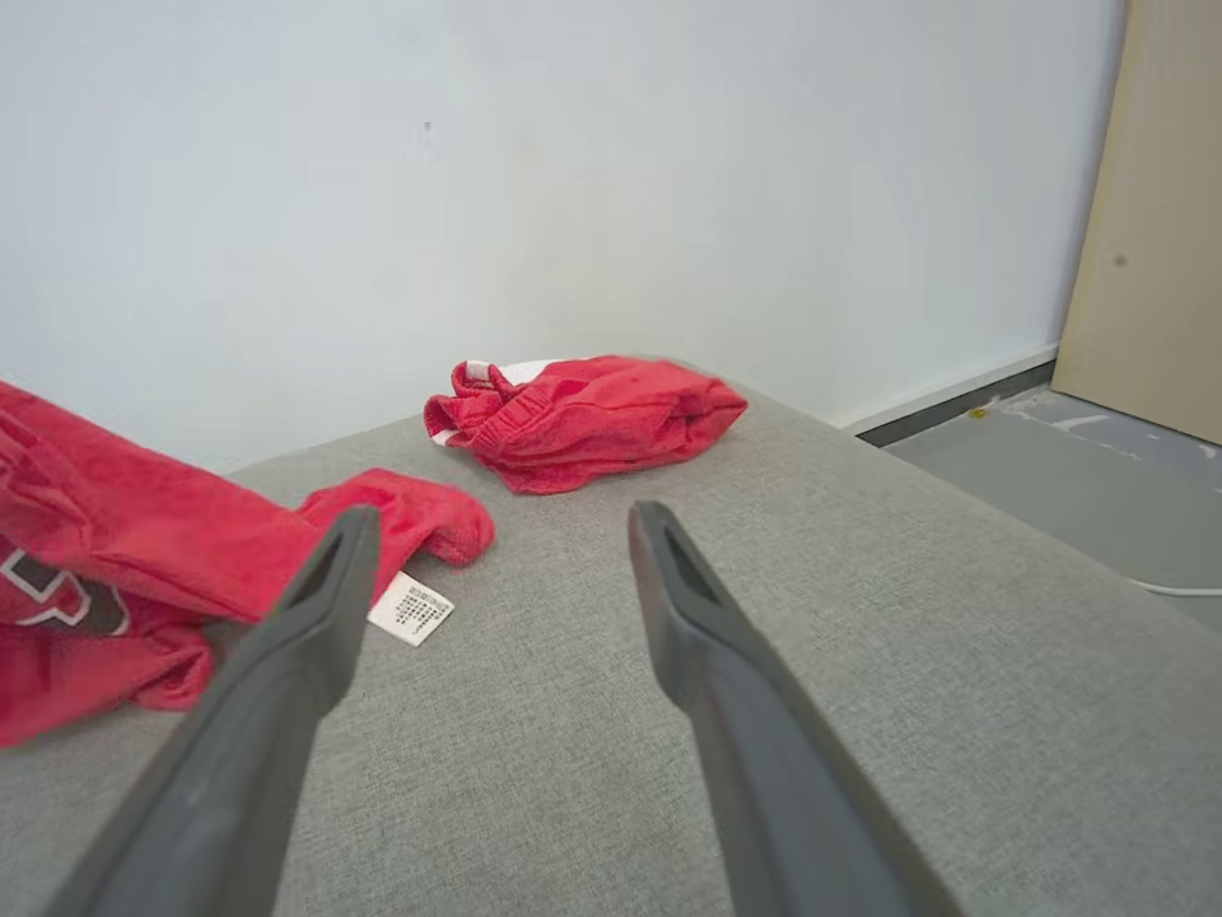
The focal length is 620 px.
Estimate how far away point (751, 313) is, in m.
0.748
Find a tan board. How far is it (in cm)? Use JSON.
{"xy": [1202, 335], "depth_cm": 78.2}
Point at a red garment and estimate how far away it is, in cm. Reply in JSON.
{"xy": [561, 422], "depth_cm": 32.2}
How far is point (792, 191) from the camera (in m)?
0.699
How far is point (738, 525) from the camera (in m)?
0.299
